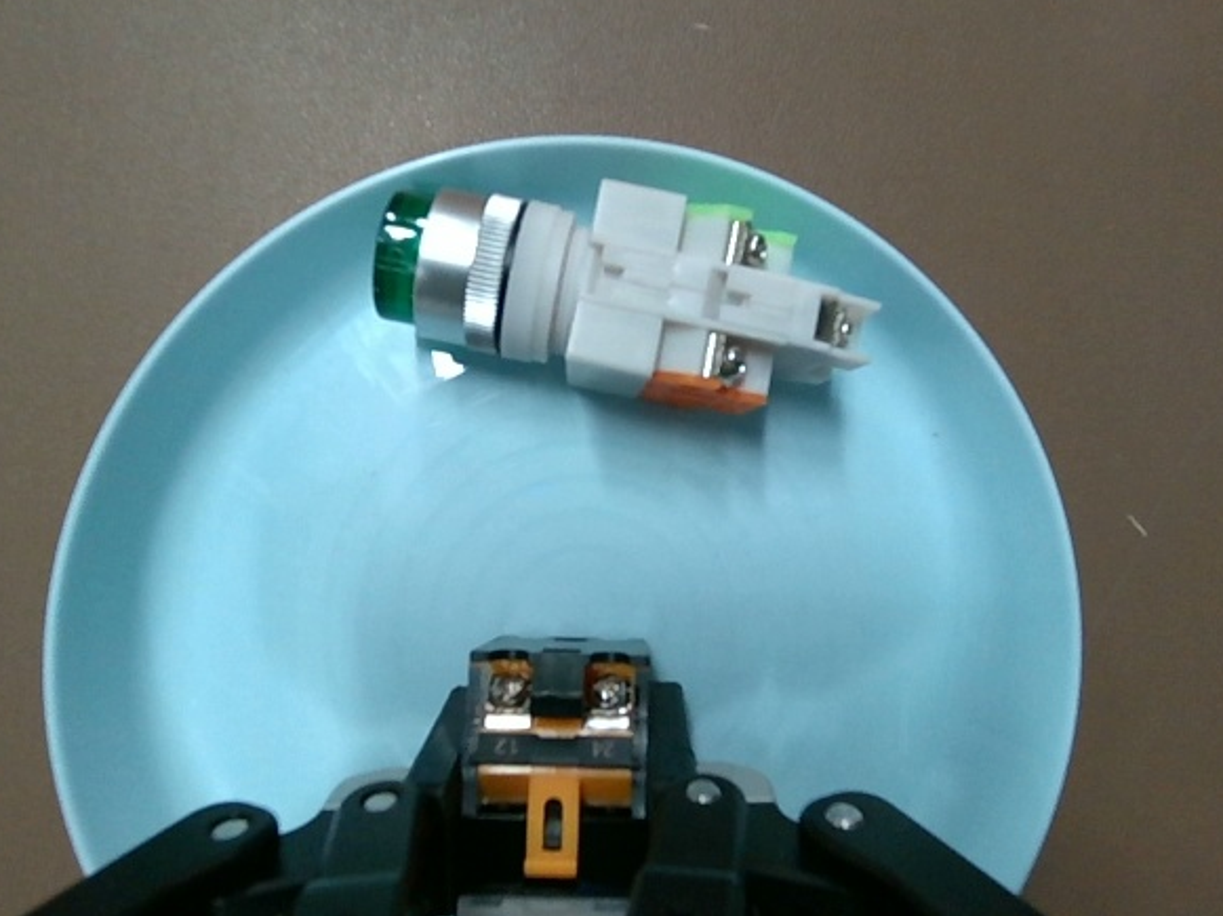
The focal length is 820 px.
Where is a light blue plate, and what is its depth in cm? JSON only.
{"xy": [312, 510], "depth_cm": 15.7}
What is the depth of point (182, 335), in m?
0.14
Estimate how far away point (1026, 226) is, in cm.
17.3
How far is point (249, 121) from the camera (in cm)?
16.3
